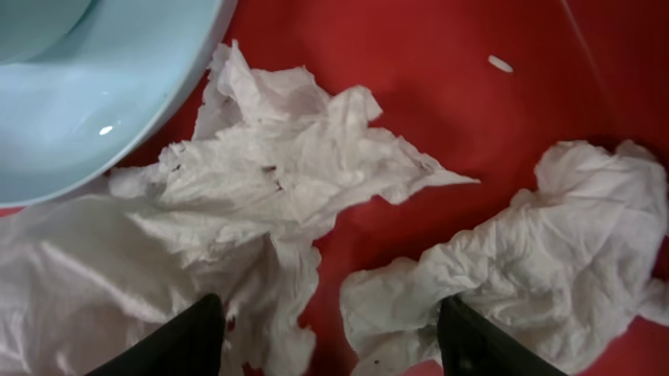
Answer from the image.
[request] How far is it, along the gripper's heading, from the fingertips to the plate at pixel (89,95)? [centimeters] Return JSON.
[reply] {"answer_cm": 3.8}
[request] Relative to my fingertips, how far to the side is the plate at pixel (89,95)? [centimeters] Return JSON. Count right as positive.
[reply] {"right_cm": -7.8}
